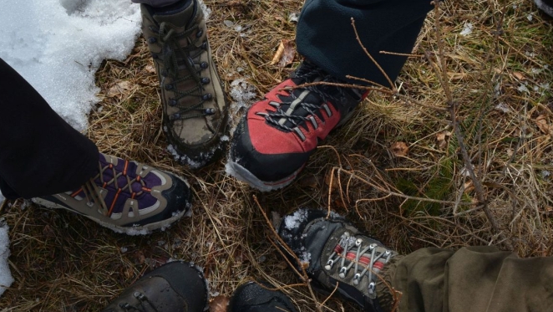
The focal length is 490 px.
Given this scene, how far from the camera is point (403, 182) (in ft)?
6.94

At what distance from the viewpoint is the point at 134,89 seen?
2202 millimetres

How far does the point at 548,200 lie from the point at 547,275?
99 centimetres

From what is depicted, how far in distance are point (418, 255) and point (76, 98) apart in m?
1.57

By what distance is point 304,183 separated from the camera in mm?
2121

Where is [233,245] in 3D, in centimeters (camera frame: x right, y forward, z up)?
(-18, 205, -38)

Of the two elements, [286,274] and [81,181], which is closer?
[81,181]

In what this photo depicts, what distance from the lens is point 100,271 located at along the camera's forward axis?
2006 millimetres

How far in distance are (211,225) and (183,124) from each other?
0.45 meters

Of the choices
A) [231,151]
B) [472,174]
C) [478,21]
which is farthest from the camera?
[478,21]

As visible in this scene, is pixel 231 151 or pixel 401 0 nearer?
pixel 401 0

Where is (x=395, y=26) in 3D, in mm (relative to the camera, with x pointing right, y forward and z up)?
(407, 1726, 442)

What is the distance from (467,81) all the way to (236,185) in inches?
45.6

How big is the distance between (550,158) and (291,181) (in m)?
1.14

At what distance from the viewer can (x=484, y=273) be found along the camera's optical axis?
1376mm

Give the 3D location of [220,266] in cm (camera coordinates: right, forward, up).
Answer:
(-24, 205, -47)

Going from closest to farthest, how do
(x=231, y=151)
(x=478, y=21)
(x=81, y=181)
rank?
1. (x=81, y=181)
2. (x=231, y=151)
3. (x=478, y=21)

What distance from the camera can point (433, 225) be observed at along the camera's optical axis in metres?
2.04

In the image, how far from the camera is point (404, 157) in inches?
84.7

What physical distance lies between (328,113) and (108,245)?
3.52 feet

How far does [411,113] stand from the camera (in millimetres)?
2203

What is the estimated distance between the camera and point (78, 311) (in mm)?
1960
